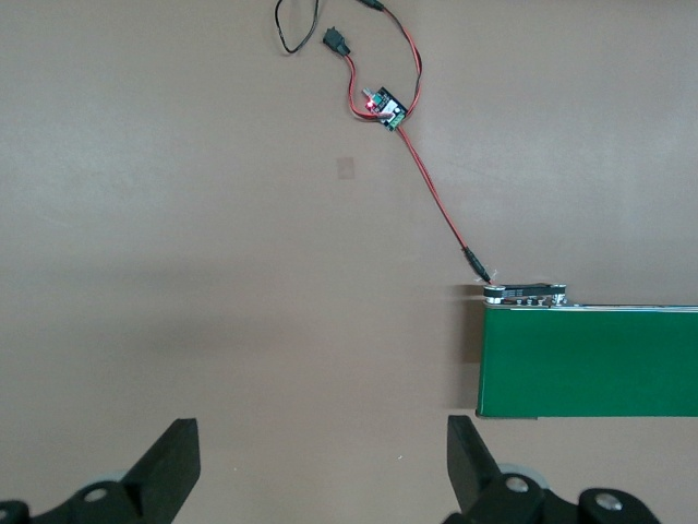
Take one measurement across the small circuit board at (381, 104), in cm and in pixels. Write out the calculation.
Real span ≈ 6.4 cm
Endpoints: (366, 89), (400, 122)
Apparent span = √((400 - 366)² + (122 - 89)²) = 47 px
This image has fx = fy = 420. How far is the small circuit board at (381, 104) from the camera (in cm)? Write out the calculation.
Distance = focal length × real span / apparent span = 420 × 6.4 / 47 = 57.2 cm
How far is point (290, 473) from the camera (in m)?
0.640
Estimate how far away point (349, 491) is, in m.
0.648
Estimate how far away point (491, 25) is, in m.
0.558
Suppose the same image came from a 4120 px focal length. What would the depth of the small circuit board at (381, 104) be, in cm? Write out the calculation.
Distance = focal length × real span / apparent span = 4120 × 6.4 / 47 = 561.0 cm
